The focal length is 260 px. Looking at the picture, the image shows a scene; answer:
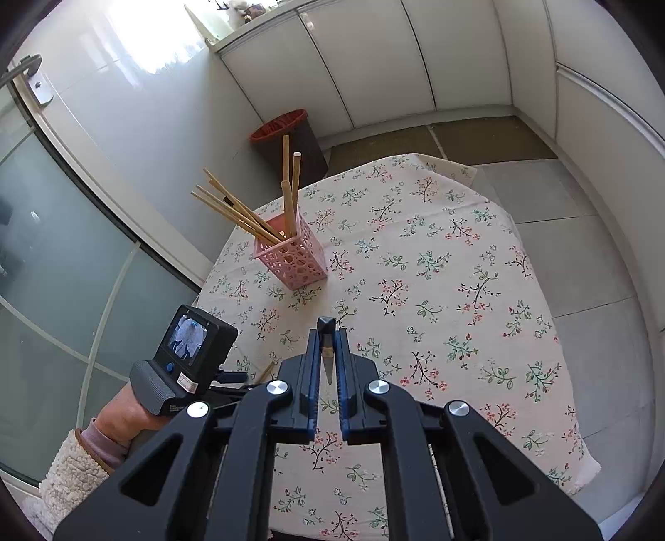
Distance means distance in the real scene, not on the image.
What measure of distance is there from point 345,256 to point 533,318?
0.30 m

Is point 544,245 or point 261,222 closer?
point 261,222

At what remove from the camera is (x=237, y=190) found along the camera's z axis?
887 mm

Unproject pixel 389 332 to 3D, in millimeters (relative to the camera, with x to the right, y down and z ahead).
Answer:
(78, 73, 316)

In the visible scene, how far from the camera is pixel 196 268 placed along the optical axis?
54.9 cm

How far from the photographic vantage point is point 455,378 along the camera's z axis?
0.25 meters

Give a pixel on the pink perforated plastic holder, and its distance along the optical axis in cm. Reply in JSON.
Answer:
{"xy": [292, 260], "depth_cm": 37.0}

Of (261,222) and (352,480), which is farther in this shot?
(261,222)

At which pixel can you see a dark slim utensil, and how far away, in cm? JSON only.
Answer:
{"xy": [327, 332], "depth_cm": 12.1}

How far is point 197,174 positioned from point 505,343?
2.892ft

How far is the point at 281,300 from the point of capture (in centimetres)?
41.9

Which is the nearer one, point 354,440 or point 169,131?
point 354,440

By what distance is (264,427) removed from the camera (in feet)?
0.19

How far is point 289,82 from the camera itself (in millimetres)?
886

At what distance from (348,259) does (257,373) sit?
0.23 metres

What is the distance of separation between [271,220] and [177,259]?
27.0cm

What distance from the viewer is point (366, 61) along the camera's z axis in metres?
0.78

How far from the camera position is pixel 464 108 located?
89.0 cm

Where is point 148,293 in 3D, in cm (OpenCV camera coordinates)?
(-36.6, 3.6, 42.7)
